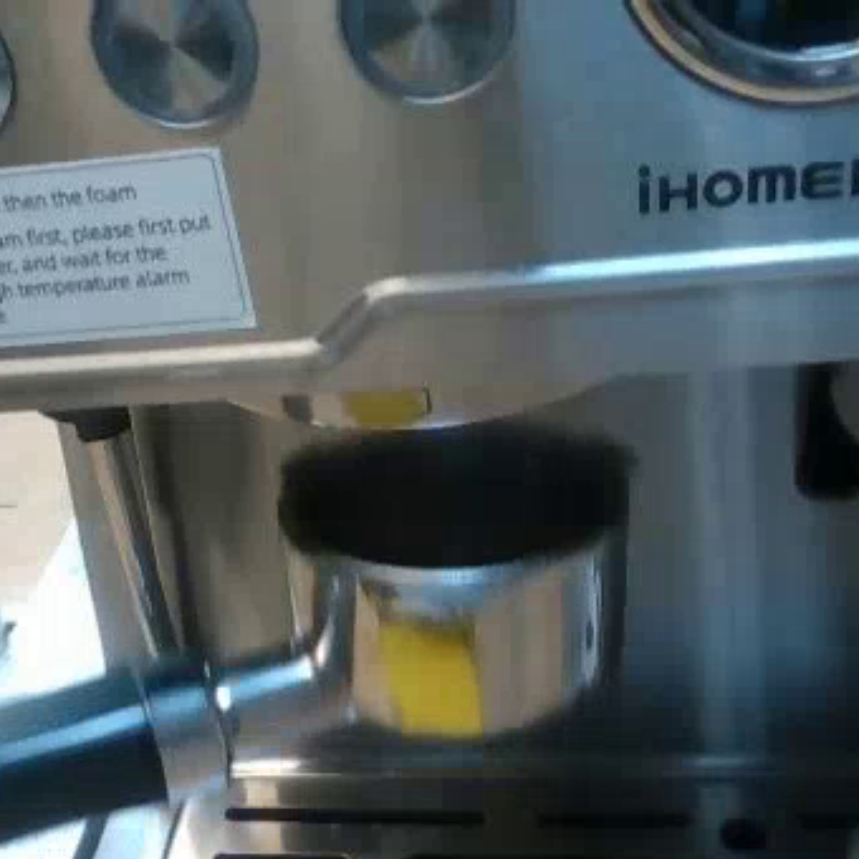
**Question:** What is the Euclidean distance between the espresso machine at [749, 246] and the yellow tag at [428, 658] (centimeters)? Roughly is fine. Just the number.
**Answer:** 9

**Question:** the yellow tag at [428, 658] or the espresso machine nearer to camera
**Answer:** espresso machine

